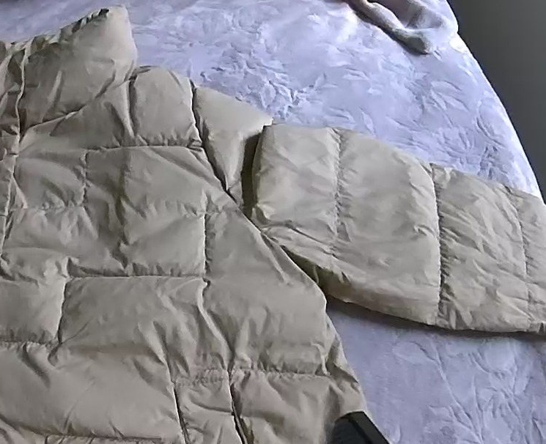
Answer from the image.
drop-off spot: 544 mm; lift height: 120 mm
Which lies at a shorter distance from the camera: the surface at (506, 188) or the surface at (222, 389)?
the surface at (222, 389)
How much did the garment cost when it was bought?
I can't tell its price from the photo.
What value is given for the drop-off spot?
The drop-off spot is given as 544 mm.
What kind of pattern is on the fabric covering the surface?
A leafy, floral pattern
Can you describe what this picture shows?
A garment with a sleeve stretched out to the right is lying on a light purple cover, with part of a dark object at the bottom edge.
